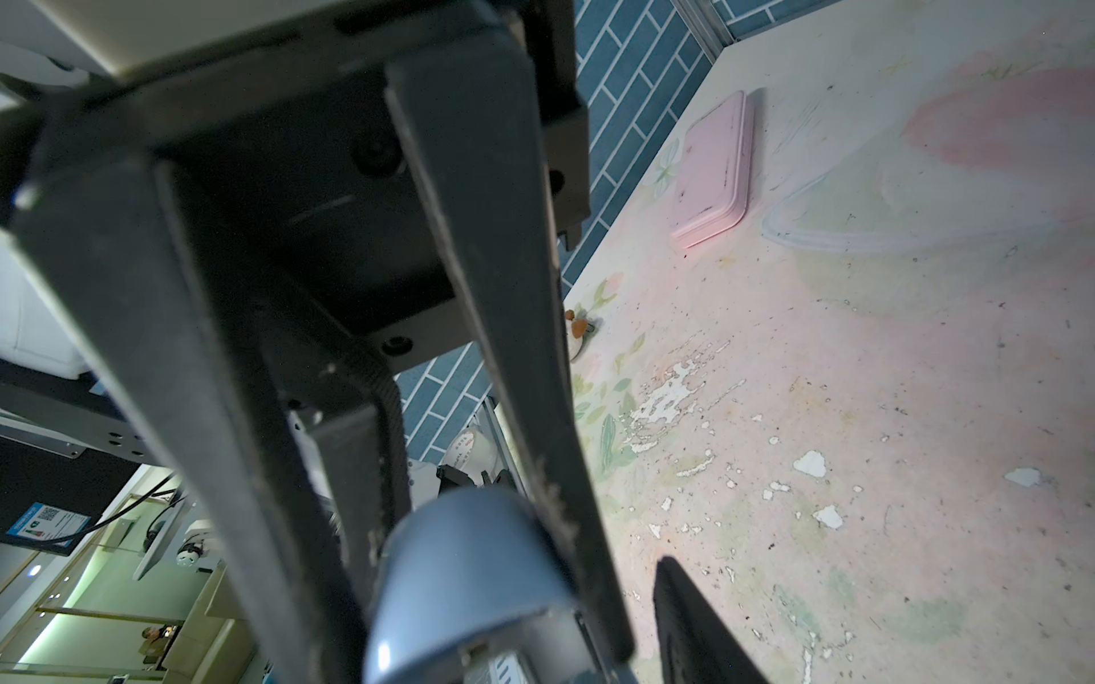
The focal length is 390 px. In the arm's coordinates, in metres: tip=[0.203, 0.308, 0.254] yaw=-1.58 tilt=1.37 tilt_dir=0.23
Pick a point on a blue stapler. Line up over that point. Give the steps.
Blue stapler: pixel (468, 569)
Where the gripper would land: (887, 682)
Gap right in the picture ≈ 0.024 m (as if seen from straight overhead; perspective puts the point's pixel left of the landing spot)
Gap up in the picture ≈ -0.012 m (as if seen from straight overhead; perspective puts the point's pixel above the landing spot)
Picture right, in the arm's axes = (cos(yaw), sin(yaw)) = (cos(-1.58), sin(-1.58)) = (-0.009, -1.000)
Picture up, in the arm's axes = (-sin(yaw), cos(yaw)) = (1.000, -0.009)
Move = gap right * picture right + gap up * picture up = 0.024 * (-0.009, -1.000) + (-0.012) * (1.000, -0.009) = (-0.012, -0.024) m
New position = tip + move = (0.203, 0.308) + (-0.012, -0.024) = (0.191, 0.284) m
Length of the move = sqrt((-0.012)^2 + (-0.024)^2) = 0.027 m
Lined up before moving (within 0.02 m)? 0.027 >= 0.02, so no
